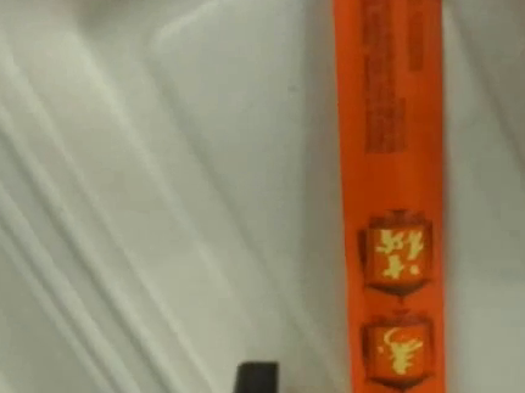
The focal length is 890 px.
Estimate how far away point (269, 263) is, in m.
0.253
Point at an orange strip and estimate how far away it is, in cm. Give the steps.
Position in the image: (395, 183)
Opposite edges: (344, 242), (444, 241)
Size in pixels = sqrt((444 - 344)**2 + (242 - 241)**2) = 100 px
Physical size ~ 2.7 cm
Depth = focal length * physical size / size in pixels = 890 * 2.7 / 100 = 24.0 cm
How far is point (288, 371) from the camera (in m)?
0.260
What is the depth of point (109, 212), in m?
0.226
